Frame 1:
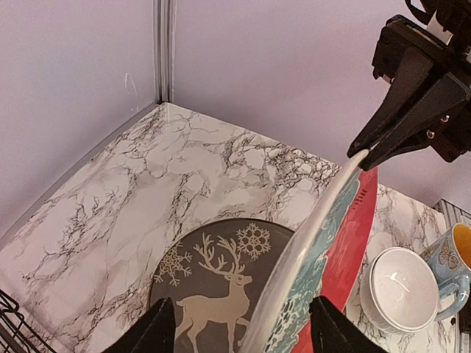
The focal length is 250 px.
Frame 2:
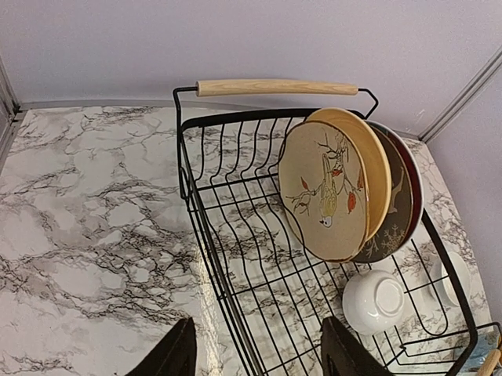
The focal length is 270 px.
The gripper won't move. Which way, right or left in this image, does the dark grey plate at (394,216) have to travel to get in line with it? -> left
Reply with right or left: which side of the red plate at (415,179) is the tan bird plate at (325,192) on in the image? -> left
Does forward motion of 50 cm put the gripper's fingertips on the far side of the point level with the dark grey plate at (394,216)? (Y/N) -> Y.
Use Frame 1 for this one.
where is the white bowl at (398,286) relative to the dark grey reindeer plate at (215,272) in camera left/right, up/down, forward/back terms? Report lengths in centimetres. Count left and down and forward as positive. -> (-24.6, 4.4, 1.2)
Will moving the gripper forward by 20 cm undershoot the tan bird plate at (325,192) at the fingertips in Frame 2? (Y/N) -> Y.
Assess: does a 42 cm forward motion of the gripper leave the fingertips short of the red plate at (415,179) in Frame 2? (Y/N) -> N.
